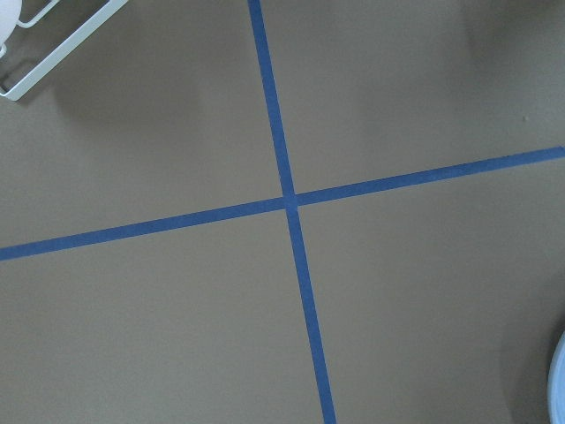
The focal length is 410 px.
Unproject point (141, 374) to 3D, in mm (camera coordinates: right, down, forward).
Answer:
(-117, 133, 339)

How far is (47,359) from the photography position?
1.106 feet

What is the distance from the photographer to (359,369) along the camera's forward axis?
0.345m

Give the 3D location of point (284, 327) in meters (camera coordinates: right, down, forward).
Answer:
(0.001, 0.094, 0.342)

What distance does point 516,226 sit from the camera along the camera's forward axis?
0.347m

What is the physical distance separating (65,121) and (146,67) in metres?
0.080

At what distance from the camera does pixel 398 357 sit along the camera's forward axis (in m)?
0.346

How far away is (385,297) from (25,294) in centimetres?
29.8

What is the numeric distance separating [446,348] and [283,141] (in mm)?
221

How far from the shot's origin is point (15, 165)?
33.5 centimetres

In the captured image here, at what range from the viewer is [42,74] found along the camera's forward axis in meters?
0.334

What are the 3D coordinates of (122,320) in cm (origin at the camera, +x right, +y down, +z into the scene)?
(-13.2, 8.7, 33.8)

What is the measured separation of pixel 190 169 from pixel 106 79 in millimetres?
100

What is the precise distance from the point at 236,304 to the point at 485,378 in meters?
0.220

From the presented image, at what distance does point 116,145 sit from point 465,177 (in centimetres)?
29.1

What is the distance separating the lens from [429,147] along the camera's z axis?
344 millimetres

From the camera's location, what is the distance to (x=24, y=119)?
33.5cm

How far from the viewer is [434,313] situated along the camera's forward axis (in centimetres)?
34.6
